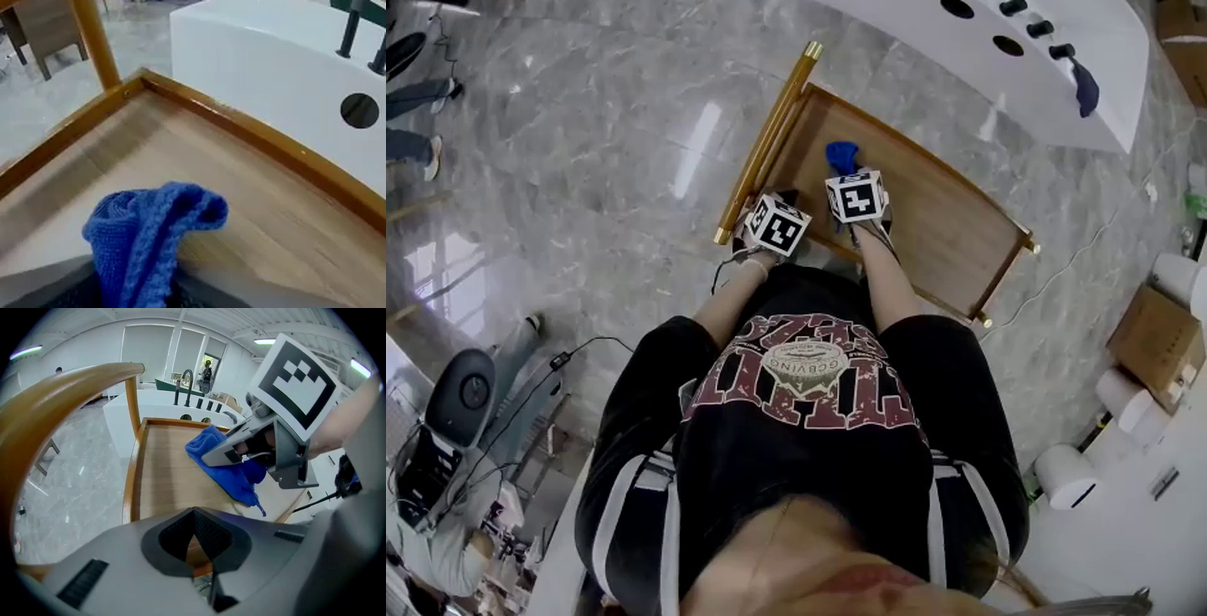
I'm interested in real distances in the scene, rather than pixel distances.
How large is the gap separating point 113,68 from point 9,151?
129.1 cm

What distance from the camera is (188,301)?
0.223 feet

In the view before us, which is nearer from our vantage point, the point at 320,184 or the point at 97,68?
the point at 320,184

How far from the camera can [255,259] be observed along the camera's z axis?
0.373 ft

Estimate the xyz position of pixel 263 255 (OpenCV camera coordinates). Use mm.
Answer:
(41, 54, 115)

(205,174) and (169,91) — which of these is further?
(169,91)

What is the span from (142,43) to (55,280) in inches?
86.76

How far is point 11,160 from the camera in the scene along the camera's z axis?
13.3cm

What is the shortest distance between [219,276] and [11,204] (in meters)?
0.155

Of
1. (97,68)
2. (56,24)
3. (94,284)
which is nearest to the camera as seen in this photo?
(94,284)

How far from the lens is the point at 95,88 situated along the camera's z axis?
54.58 inches

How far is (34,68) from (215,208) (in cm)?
235.6

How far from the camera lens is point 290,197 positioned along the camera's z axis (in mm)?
136

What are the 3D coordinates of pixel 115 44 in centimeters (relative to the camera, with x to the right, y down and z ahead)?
(-73.0, -111.5, 191.6)

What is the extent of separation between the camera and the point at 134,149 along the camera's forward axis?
15.9cm

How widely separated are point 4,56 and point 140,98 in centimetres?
315.0

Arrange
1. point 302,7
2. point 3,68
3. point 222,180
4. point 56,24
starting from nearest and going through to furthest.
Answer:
point 222,180 → point 302,7 → point 56,24 → point 3,68

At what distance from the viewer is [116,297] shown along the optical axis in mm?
73

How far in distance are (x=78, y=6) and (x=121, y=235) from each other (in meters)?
0.164

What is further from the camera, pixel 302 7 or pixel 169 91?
pixel 302 7

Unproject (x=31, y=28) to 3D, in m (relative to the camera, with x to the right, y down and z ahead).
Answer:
(-1.138, -0.964, 1.161)

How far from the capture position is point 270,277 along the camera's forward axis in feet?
0.354

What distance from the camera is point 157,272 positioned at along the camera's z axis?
0.073m
